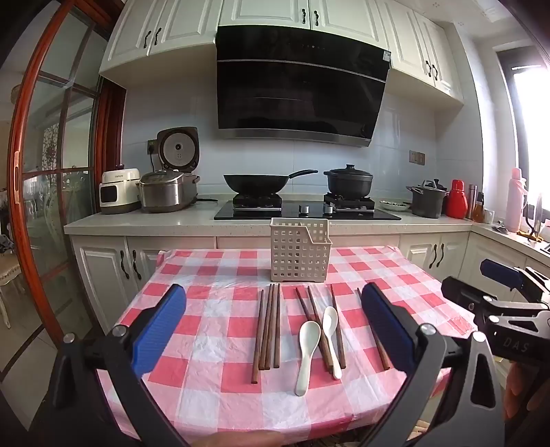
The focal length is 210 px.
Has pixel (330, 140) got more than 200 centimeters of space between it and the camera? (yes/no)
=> No
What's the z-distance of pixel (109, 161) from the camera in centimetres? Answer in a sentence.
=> The depth is 106 centimeters.
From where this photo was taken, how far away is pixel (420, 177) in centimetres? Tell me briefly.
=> Roughly 135 centimeters from the viewpoint.
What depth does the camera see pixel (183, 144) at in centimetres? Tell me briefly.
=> 106 centimeters or so.
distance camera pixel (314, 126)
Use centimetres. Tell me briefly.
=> About 109 centimeters from the camera.
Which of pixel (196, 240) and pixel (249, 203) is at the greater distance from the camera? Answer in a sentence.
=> Pixel (249, 203) lies farther out.
